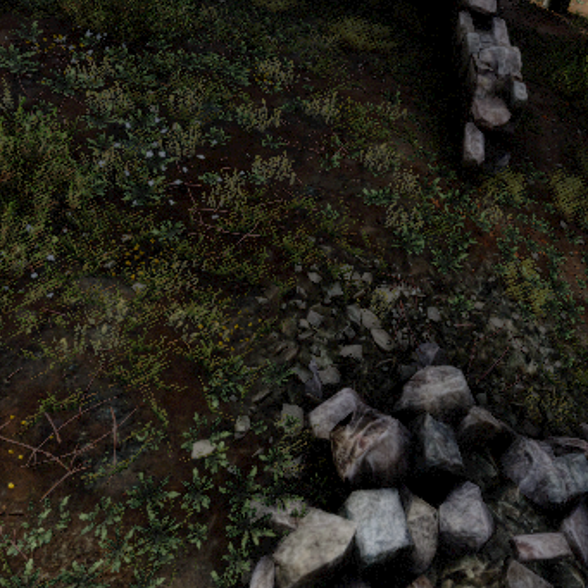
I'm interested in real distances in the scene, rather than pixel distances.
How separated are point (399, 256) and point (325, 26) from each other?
4737 mm

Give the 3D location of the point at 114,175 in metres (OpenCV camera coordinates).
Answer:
(-1.64, -1.15, 5.46)

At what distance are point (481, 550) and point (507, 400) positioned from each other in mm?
1622

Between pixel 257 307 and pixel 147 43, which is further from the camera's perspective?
pixel 147 43

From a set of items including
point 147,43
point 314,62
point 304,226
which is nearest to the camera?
point 304,226

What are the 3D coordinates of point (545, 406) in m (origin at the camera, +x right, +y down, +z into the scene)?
(2.40, 1.06, 5.05)

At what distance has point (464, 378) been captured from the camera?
4.86 metres

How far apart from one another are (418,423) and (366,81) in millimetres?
5010

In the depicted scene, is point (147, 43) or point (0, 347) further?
point (147, 43)

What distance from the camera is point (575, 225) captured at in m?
6.68

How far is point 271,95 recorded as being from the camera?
6663 mm

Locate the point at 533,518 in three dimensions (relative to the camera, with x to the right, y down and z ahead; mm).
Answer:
(1878, 1729, 4223)

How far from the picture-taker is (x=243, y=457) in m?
4.15

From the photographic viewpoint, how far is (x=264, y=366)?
15.1ft

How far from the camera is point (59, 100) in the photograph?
6009 millimetres

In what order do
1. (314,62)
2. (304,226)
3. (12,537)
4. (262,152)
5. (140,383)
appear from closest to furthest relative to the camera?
(12,537)
(140,383)
(304,226)
(262,152)
(314,62)

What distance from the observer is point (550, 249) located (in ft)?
20.5

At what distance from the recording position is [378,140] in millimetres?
6528

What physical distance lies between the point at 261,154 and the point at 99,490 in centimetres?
359

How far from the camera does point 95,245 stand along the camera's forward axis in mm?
4943

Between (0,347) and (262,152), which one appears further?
(262,152)

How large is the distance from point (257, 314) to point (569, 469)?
9.67 feet

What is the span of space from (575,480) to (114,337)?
3831mm
